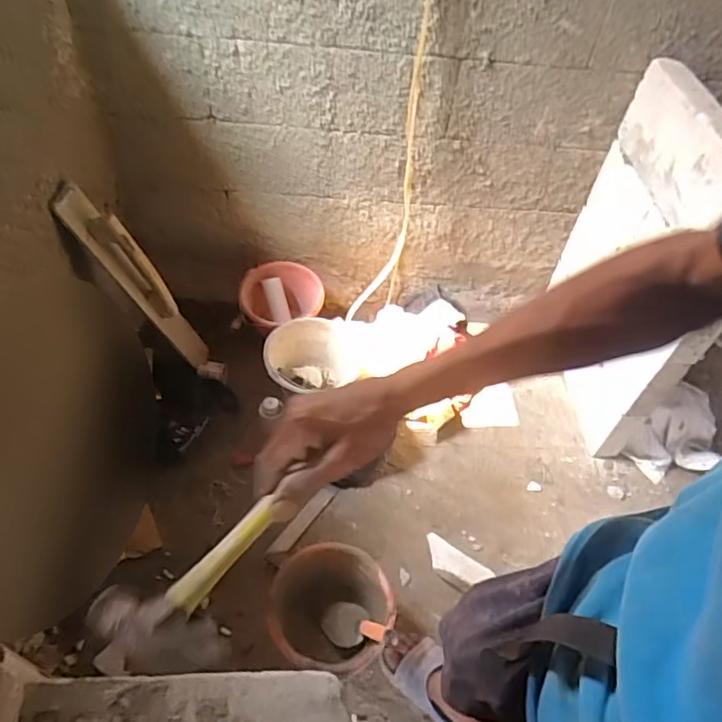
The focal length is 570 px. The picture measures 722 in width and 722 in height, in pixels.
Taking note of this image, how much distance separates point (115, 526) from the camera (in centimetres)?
137.4

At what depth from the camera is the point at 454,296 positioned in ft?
6.495

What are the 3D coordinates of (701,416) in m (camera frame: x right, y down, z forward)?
(0.972, 0.159, 1.619)

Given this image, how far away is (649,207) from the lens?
1.333 metres

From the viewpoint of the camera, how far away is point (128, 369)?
148.1 centimetres

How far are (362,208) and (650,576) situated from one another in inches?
59.92

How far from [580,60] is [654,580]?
142.7 centimetres

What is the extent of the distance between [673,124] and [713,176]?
8.22 inches

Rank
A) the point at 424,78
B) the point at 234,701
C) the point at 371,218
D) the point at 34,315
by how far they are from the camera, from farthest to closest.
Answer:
the point at 371,218 > the point at 424,78 > the point at 34,315 > the point at 234,701

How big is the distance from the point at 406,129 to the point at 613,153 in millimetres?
576

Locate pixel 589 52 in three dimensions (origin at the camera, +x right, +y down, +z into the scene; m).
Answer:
(0.556, -0.750, 1.379)

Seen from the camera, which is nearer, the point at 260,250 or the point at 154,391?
the point at 154,391

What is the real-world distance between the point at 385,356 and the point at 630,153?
0.869m

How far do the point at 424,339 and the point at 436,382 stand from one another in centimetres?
135.7

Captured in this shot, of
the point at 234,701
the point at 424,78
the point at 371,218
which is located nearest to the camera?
the point at 234,701

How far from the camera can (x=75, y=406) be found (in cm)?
135.7

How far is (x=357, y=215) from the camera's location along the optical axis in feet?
5.703

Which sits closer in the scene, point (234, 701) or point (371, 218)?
point (234, 701)

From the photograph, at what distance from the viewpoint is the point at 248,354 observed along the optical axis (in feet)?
6.061

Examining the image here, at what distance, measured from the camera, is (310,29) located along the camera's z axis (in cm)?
135.6

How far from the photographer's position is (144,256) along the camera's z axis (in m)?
1.441

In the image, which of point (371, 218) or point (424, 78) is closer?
point (424, 78)

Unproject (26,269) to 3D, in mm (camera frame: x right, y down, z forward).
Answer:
(-694, -190, 1178)
